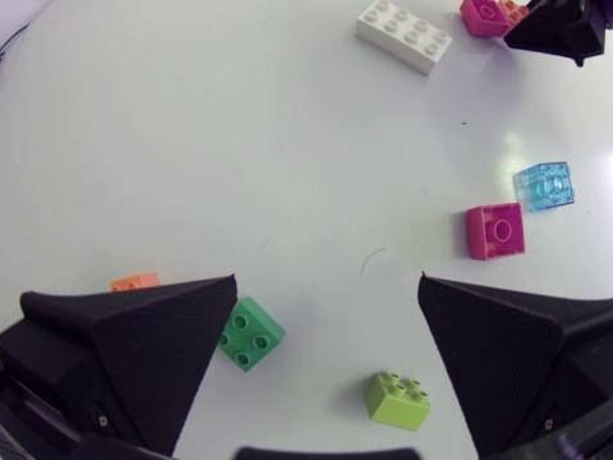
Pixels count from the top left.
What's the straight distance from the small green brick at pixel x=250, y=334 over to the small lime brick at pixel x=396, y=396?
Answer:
8.7 cm
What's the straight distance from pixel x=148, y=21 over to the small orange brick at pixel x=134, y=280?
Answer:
23.7 cm
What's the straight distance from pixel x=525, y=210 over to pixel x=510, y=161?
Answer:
3.6 cm
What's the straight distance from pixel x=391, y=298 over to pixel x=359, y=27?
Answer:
18.4 cm
